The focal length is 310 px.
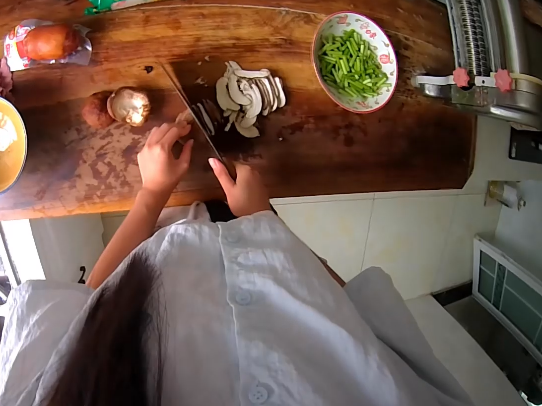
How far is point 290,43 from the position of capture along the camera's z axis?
1.622ft

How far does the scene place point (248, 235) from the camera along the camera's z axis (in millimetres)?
297

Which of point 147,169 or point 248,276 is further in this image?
point 147,169

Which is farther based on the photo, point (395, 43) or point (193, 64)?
point (395, 43)

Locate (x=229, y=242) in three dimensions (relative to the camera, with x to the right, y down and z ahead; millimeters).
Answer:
(-39, 37, 286)

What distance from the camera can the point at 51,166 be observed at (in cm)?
42.9

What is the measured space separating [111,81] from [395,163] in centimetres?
58.5

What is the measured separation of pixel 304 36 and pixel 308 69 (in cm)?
6.4

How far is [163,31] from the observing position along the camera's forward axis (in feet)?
1.392

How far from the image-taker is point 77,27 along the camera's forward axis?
34.7 cm

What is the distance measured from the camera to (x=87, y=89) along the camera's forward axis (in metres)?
0.412

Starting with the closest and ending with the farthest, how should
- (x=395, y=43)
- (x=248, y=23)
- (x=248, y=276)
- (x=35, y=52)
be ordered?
(x=248, y=276) < (x=35, y=52) < (x=248, y=23) < (x=395, y=43)

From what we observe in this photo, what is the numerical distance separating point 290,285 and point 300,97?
39.0 centimetres

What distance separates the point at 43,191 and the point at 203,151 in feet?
0.999

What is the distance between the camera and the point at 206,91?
478mm

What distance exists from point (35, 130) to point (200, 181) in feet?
1.037

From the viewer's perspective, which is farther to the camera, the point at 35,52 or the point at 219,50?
the point at 219,50

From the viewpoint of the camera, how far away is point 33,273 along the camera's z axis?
0.521 meters

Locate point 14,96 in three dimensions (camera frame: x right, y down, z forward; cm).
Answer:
(-43.3, -20.4, 37.1)

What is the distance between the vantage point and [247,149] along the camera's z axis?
52.3 cm

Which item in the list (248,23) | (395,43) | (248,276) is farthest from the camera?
(395,43)

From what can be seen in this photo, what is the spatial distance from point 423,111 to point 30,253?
93.5 cm

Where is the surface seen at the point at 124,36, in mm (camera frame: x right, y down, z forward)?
(-222, -284, 408)
